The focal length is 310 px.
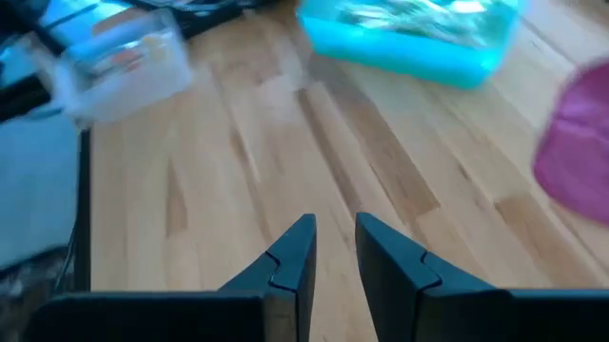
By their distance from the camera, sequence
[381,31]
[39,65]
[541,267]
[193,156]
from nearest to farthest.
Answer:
[541,267] → [381,31] → [193,156] → [39,65]

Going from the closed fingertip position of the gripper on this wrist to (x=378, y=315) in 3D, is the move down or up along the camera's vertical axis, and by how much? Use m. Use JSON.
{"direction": "down", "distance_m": 0.020}

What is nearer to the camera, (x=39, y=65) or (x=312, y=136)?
(x=312, y=136)

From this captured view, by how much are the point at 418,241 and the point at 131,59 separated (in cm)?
45.6

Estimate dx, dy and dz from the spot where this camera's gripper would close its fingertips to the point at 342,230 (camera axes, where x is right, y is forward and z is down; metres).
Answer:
(0.023, 0.219, 0.045)

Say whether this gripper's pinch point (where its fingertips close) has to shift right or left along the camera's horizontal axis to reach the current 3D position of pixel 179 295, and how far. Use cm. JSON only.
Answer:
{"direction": "left", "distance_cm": 2.5}

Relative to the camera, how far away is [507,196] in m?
0.307

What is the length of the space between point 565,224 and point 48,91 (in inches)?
30.43

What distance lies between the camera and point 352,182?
351 millimetres

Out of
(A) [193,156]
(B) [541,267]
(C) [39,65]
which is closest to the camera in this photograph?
(B) [541,267]

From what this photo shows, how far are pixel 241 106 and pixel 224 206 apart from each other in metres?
0.151

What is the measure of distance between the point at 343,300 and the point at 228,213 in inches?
6.48

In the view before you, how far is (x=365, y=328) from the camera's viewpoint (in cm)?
28.3

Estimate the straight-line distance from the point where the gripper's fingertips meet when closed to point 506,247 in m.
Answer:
0.254

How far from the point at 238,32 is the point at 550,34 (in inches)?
17.56

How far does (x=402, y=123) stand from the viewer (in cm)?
37.1

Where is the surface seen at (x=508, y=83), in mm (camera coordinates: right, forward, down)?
(235, 364, -105)

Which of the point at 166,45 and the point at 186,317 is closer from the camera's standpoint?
the point at 186,317

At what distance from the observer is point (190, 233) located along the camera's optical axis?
0.367 m

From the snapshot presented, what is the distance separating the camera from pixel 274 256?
0.071 m

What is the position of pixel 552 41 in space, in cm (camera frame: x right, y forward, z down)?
(29.8, 37.7, -16.0)

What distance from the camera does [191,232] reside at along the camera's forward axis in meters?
0.367

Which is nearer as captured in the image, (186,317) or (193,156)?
(186,317)

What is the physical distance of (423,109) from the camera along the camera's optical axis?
373 millimetres

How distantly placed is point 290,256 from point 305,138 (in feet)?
1.070

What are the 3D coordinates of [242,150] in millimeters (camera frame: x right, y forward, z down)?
(-90, 405, -27)

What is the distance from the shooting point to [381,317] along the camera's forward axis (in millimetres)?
80
